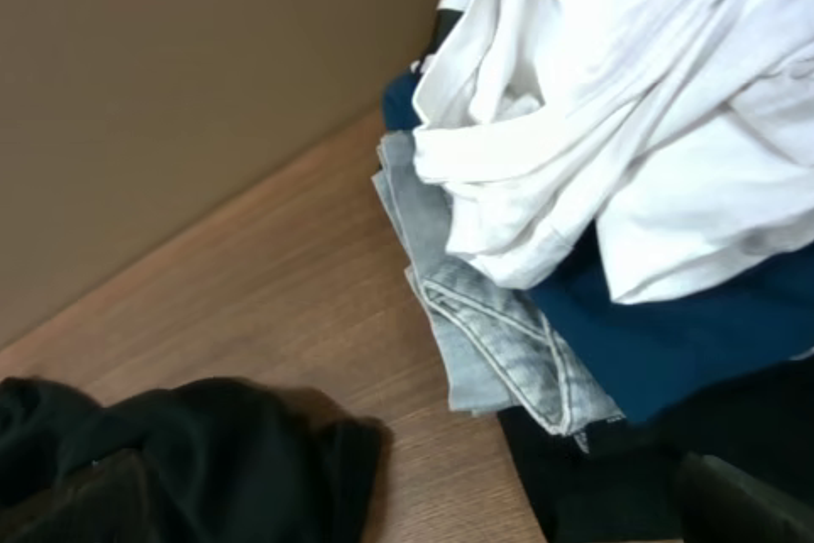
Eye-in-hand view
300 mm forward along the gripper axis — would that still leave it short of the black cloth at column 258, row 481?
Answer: No
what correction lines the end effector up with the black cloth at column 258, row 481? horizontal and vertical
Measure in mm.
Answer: left by 92, down by 156
